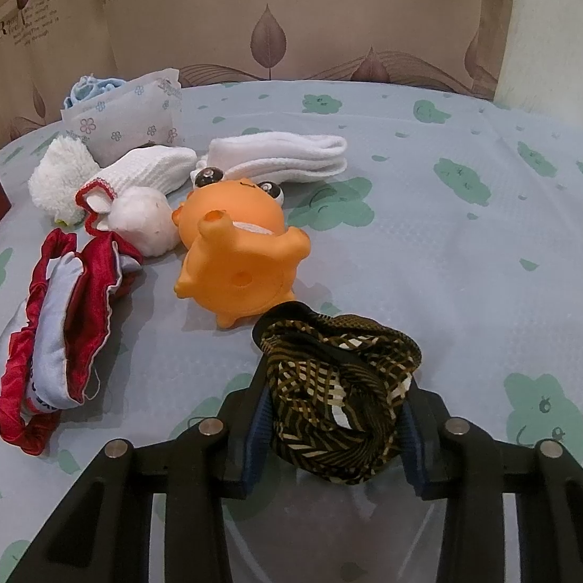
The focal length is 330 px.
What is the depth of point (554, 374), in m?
0.119
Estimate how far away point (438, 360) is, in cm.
12.6
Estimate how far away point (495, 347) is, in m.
0.130
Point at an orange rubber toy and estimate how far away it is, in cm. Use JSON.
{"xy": [239, 268], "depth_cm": 11.1}
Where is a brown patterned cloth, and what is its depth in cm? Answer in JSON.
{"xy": [339, 375], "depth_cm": 9.9}
